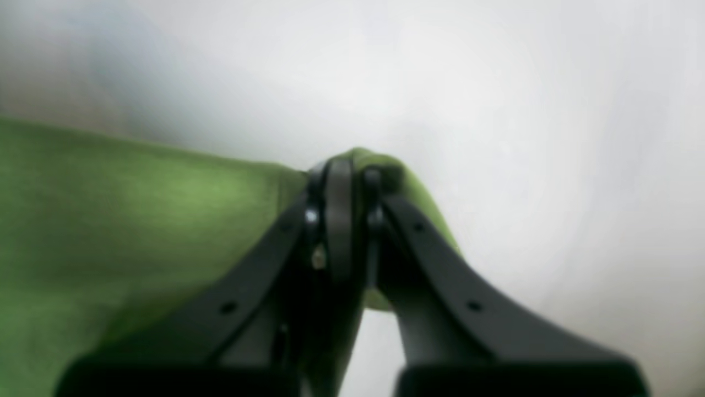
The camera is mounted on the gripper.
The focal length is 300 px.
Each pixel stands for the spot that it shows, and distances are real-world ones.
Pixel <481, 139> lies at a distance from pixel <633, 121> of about 133 mm.
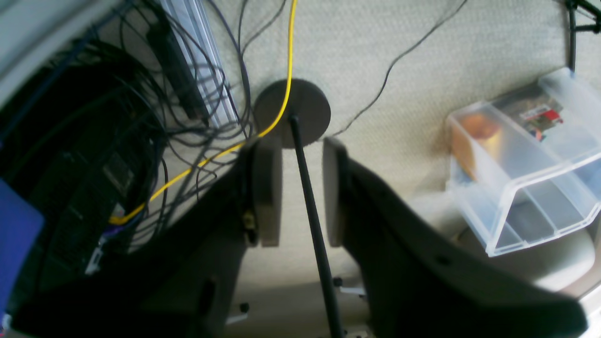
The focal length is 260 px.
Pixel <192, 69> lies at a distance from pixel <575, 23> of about 940 mm.
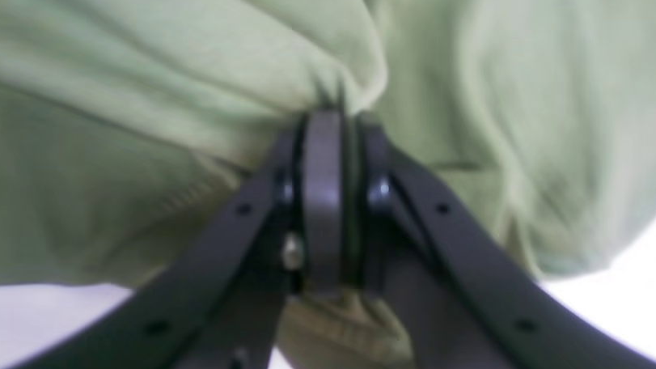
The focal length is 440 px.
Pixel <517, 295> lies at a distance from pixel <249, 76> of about 91 mm.
